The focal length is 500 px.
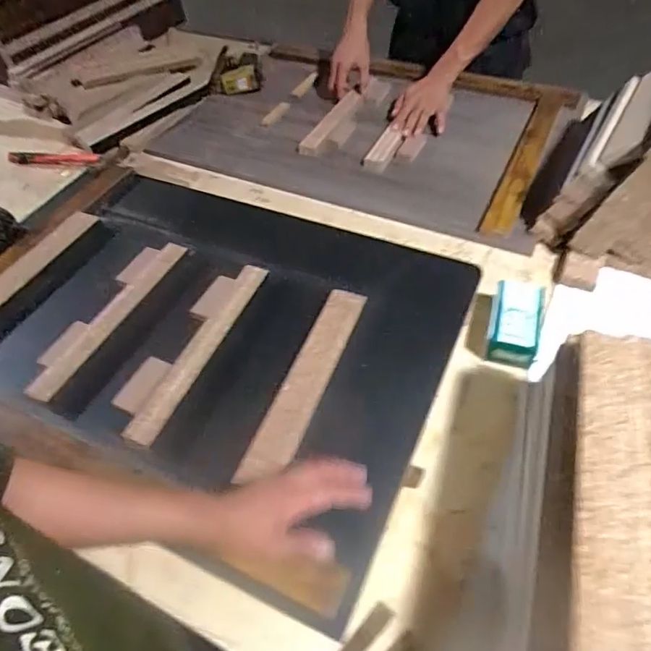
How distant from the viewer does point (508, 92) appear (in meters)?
1.17

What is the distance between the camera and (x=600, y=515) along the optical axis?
373 millimetres

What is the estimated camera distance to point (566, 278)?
0.77 metres

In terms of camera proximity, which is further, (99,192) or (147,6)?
(147,6)

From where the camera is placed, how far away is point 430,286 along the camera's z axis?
0.77m

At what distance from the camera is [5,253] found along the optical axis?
32.35 inches

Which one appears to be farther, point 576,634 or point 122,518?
point 122,518

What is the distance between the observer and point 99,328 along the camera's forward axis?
2.350 ft

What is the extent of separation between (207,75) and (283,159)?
16.26 inches

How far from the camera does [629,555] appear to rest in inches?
13.98

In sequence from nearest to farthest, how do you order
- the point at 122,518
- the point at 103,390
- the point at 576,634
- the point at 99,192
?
1. the point at 576,634
2. the point at 122,518
3. the point at 103,390
4. the point at 99,192

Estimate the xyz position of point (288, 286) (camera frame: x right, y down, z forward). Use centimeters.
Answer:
(-5.6, -6.0, 76.4)

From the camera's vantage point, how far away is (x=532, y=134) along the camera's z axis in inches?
39.38

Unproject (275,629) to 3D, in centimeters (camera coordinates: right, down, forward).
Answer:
(-4.9, 30.3, 50.1)

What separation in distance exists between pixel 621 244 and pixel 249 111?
2.605 feet

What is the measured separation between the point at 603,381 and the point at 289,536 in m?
0.31

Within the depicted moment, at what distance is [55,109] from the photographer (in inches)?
45.68

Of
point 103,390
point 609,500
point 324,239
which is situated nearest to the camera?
point 609,500

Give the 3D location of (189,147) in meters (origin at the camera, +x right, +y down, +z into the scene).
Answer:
(-0.284, -0.374, 1.053)

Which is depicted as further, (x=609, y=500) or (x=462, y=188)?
(x=462, y=188)

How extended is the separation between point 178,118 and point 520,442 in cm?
97.7

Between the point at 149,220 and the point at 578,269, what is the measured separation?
714 millimetres

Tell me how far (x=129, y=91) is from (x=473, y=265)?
858 mm
